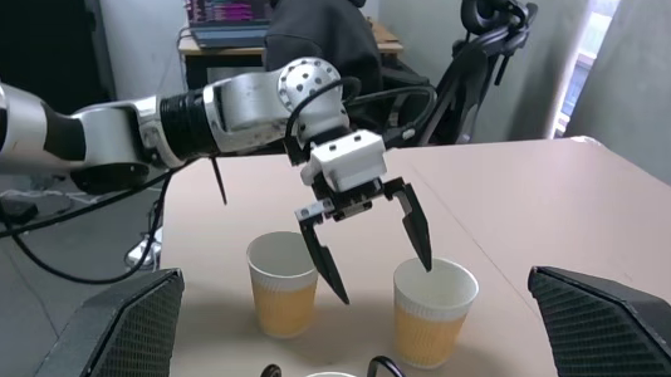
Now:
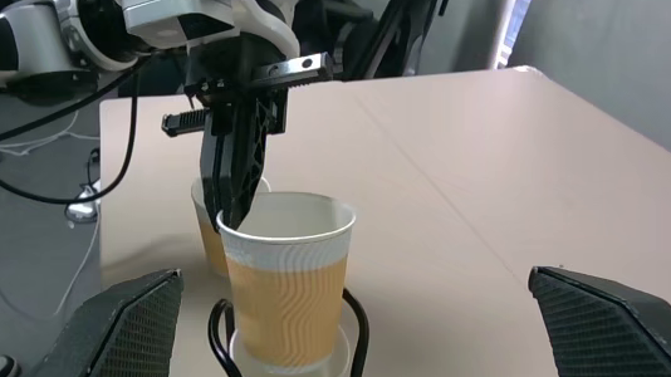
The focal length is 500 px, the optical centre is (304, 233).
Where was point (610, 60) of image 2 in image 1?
out of view
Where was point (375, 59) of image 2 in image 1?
[429, 126]
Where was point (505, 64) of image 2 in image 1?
[563, 132]
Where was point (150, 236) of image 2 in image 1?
[204, 293]
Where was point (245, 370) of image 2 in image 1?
out of view
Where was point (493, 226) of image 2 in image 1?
hidden
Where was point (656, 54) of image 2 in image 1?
out of view
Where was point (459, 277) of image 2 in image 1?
[510, 352]
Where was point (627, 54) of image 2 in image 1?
out of view
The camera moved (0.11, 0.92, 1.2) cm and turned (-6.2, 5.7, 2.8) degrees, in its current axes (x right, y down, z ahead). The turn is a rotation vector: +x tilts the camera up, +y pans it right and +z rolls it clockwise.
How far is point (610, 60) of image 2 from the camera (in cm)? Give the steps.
In image 1: out of view, so can't triangulate
Depth by eye ≈ 98.2 cm
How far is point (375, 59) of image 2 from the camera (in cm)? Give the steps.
In image 1: (429, 126)
Lens distortion: small
Without the rotation = (429, 126) rotated by (6.2, -5.7, -2.8) degrees = (373, 66)
Disparity in y = 66 - 59 = 7 px, too small to triangulate
Depth by eye ≈ 105.6 cm
